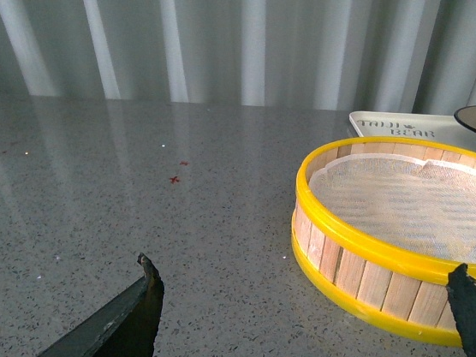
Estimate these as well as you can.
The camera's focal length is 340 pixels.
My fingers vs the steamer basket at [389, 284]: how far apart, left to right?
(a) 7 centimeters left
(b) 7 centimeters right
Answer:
b
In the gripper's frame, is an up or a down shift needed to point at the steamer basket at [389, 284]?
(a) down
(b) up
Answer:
a
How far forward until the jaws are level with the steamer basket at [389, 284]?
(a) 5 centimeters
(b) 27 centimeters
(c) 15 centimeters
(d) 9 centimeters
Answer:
d
